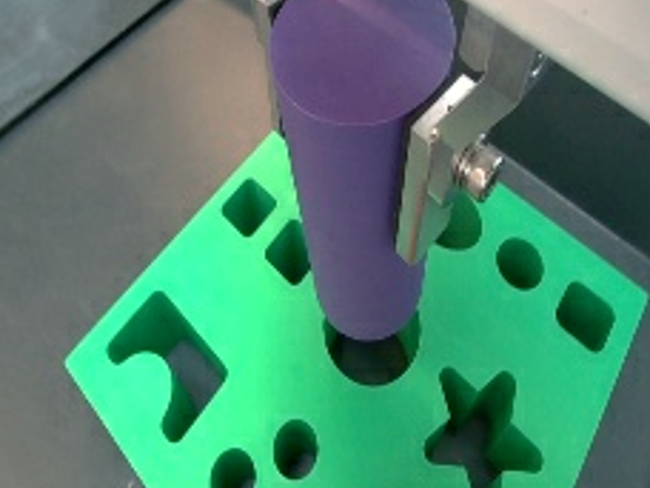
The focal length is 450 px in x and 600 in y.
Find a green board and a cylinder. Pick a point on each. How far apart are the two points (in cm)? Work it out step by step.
Green board: at (517, 341), depth ≈ 23.7 cm
Cylinder: at (357, 47), depth ≈ 12.0 cm
Offset in the image plane ≈ 11.9 cm
Depth offset = 23.7 - 12.0 = 11.7 cm
Straight-line distance = sqrt(offset in the image plane^2 + depth offset^2) = sqrt(11.9^2 + 11.7^2) = 16.7 cm
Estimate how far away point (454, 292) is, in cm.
24.9
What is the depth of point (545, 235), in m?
0.264
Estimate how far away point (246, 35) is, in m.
0.420
